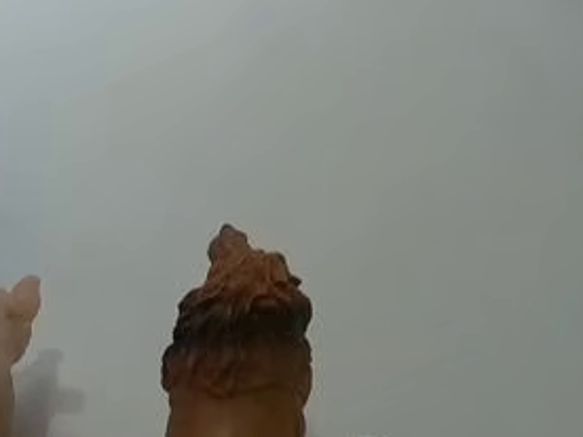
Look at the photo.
point <366, 85> distance to camera	14.6 inches.
Euclidean point <256, 216>–point <366, 85>	3.9 inches.
depth of point <165, 224>	11.7 inches.
